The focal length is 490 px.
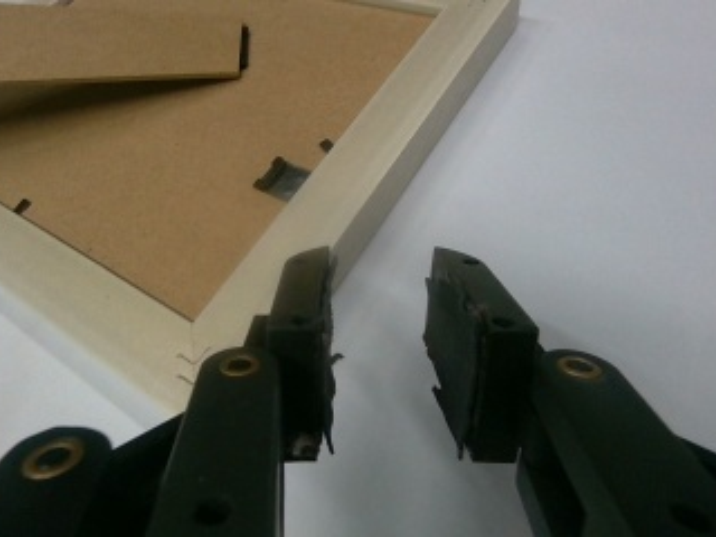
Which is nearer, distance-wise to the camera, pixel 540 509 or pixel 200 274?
pixel 540 509

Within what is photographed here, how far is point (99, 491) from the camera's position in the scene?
0.051 meters

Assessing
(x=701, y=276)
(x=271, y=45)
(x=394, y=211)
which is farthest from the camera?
(x=271, y=45)

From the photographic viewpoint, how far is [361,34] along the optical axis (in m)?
0.204

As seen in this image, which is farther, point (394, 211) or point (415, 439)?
point (394, 211)

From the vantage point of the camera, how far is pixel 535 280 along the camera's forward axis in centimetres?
14.8

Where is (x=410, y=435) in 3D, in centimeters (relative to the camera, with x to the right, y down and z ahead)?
(1.4, 4.4, 13.0)

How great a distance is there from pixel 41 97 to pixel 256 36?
104 mm

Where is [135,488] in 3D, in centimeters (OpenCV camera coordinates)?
(-2.8, 2.8, 6.0)

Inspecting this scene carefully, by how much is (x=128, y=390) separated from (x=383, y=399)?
2.81 inches

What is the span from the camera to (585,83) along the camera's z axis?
0.188 meters

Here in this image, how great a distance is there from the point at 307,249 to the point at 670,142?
0.421 ft

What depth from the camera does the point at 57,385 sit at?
154 mm

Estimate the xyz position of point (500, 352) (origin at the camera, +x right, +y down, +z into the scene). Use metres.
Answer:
(0.021, 0.013, 0.075)

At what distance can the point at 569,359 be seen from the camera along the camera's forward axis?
7.3cm

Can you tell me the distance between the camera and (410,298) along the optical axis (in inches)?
5.95

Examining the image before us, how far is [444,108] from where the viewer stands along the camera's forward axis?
17.6 centimetres

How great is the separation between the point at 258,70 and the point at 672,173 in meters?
0.158

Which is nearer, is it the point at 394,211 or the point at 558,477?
the point at 558,477

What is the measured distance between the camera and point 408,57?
7.22 inches

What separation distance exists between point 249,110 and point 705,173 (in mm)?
160

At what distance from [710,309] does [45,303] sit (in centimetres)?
19.5

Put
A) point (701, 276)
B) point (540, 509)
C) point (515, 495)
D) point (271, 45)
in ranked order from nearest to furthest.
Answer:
1. point (540, 509)
2. point (515, 495)
3. point (701, 276)
4. point (271, 45)
